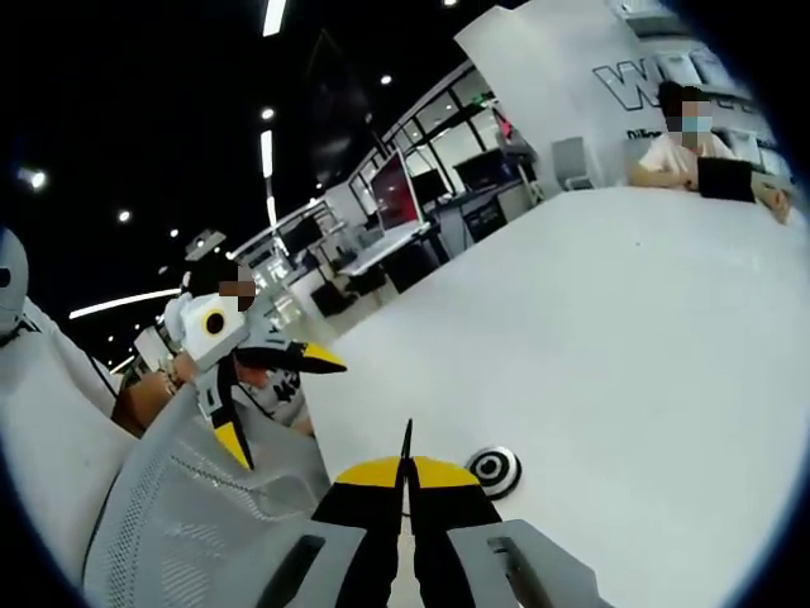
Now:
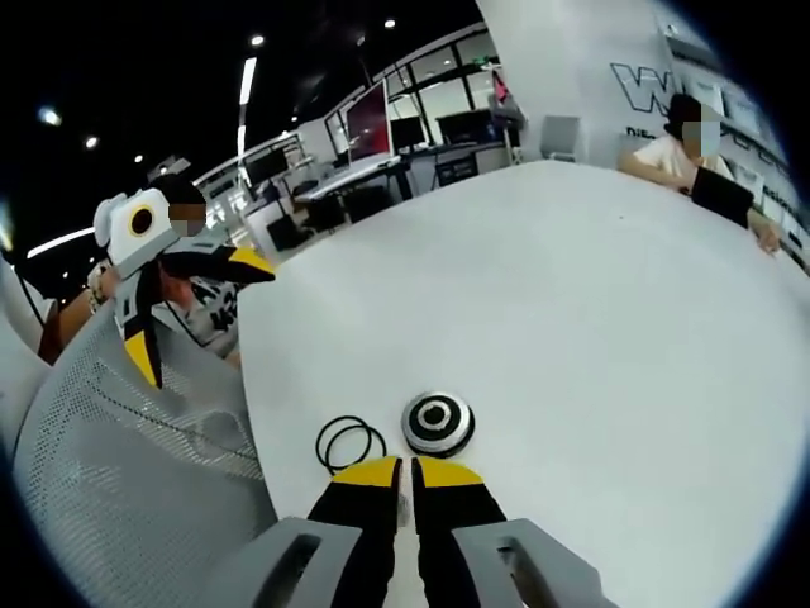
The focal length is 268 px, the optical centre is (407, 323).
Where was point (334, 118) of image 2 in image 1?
[357, 180]
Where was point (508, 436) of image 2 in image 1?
[549, 476]
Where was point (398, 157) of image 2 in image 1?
[427, 223]
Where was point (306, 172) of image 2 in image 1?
[341, 238]
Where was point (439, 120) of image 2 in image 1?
[456, 168]
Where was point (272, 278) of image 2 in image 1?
[344, 369]
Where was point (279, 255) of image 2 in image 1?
[327, 322]
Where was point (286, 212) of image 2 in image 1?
[327, 278]
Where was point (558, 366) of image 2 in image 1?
[589, 411]
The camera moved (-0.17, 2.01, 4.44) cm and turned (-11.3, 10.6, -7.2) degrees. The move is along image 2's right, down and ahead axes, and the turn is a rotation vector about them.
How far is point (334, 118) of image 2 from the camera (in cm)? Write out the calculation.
Same point in image 1: (357, 180)
Lens distortion: too large to triangulate
Depth by eye ≈ 400.0 cm
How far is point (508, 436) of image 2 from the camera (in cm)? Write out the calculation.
Same point in image 1: (549, 476)
Lens distortion: too large to triangulate
Depth by eye ≈ 14.6 cm
